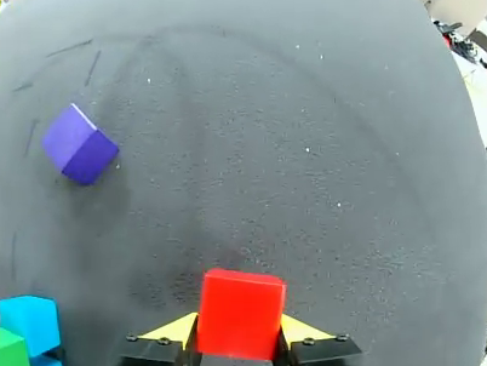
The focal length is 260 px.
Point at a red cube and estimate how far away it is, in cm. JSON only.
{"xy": [241, 306], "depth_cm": 8.8}
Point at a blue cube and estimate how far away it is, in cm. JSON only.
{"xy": [28, 316], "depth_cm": 9.8}
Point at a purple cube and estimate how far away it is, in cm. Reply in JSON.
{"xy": [76, 147], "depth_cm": 10.8}
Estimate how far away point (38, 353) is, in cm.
9.8
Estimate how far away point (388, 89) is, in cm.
14.7
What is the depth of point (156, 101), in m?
0.143
